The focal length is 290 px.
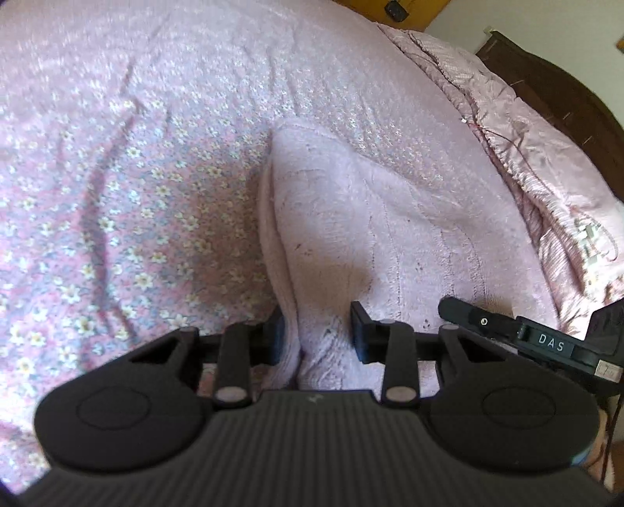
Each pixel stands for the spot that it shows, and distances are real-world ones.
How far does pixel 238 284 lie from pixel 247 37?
0.388m

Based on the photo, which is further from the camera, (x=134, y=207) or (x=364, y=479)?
(x=134, y=207)

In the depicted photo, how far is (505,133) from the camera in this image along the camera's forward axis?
31.41 inches

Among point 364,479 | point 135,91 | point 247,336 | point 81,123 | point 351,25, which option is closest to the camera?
point 364,479

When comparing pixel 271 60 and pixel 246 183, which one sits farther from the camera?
pixel 271 60

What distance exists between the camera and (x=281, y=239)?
0.161m

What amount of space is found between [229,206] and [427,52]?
137.6 centimetres

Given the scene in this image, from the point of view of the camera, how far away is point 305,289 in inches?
5.98

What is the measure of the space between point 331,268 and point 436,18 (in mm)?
3405

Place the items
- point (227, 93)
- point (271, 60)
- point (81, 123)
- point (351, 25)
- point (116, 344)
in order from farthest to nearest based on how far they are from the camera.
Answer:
point (351, 25) → point (271, 60) → point (227, 93) → point (81, 123) → point (116, 344)

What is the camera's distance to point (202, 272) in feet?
0.589

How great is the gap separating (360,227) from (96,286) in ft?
0.576

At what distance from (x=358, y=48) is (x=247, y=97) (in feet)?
1.799

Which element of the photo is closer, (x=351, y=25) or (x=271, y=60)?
(x=271, y=60)

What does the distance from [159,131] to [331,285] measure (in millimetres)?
183

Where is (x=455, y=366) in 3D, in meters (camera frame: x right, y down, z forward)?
(0.038, 0.033, 0.068)

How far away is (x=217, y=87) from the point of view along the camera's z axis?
10.20 inches

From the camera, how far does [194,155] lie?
213mm

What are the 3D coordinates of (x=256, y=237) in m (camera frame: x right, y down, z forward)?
(-0.045, -0.007, 0.214)

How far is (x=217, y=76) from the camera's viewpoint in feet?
0.879

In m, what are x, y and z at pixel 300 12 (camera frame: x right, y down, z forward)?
(-0.046, -0.629, 0.600)

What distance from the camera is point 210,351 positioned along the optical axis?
9.3 centimetres

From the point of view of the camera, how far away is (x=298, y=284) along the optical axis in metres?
0.152
